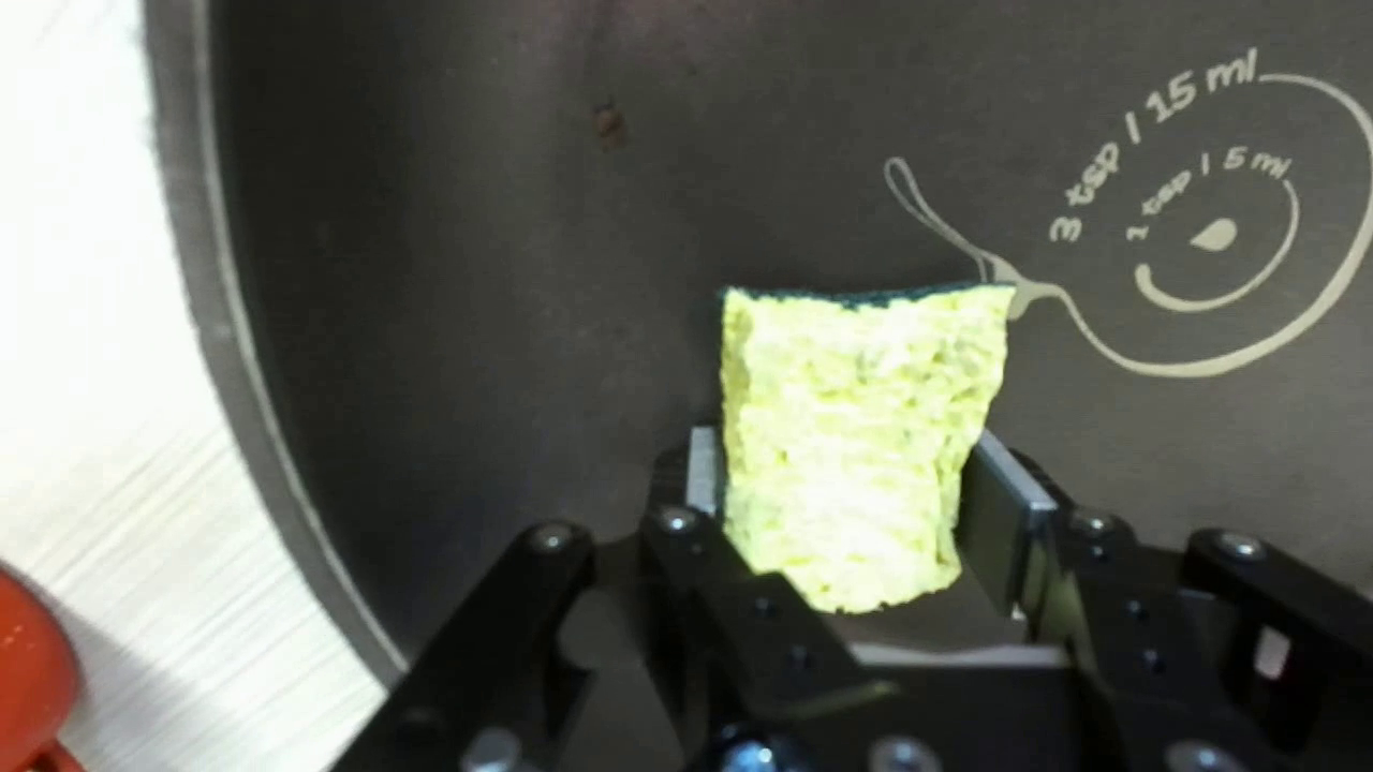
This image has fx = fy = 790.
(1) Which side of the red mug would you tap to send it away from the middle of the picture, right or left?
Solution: right
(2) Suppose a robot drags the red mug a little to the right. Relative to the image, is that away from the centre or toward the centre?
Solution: toward the centre
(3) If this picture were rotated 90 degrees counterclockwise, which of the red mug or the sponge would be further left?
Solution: the sponge
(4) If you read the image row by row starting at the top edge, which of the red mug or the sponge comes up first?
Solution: the sponge
